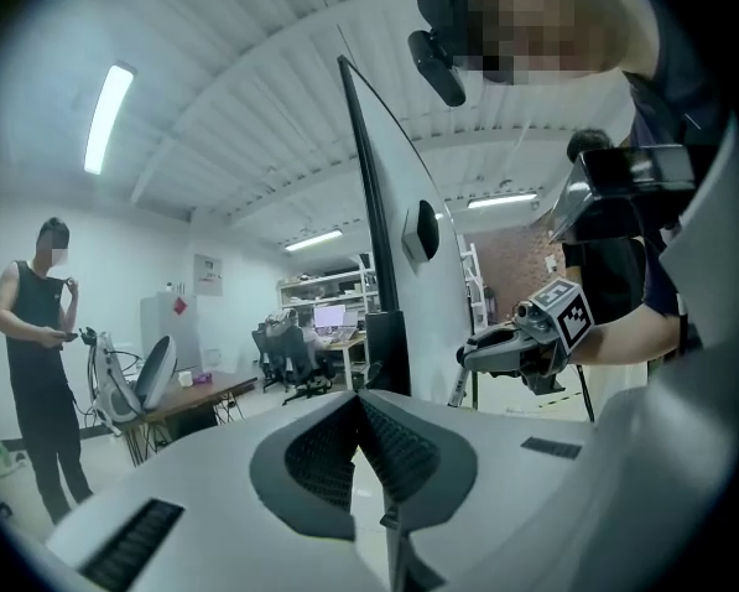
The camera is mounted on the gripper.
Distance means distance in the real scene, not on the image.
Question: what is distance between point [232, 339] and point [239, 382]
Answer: About 207.3 centimeters.

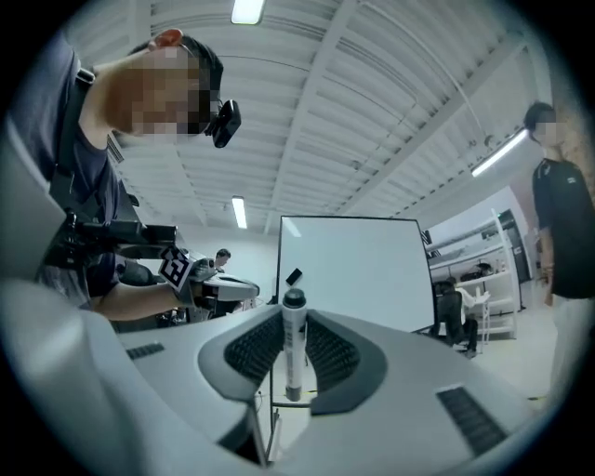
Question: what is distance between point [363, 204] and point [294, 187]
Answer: About 157.7 centimeters.

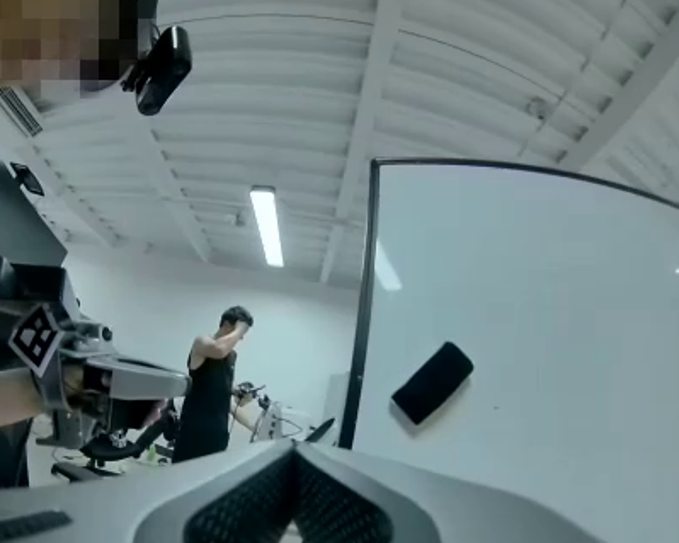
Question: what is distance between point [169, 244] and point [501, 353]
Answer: About 422.3 centimeters.

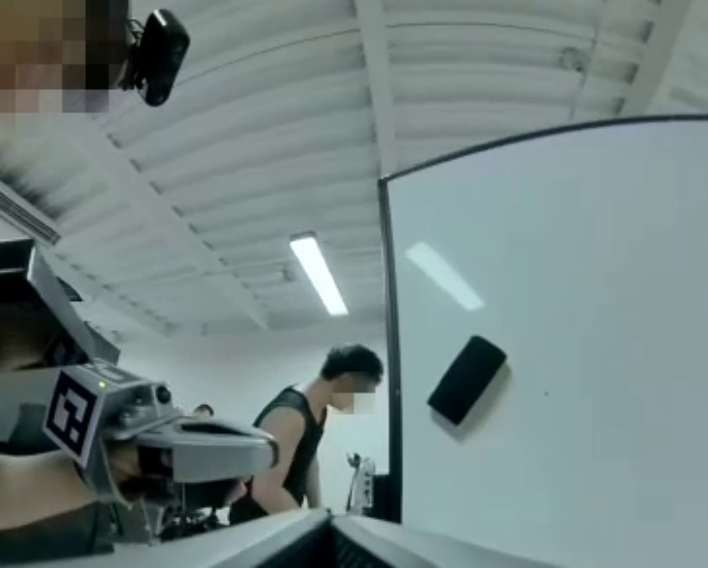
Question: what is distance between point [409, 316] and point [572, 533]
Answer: About 39.1 centimeters.

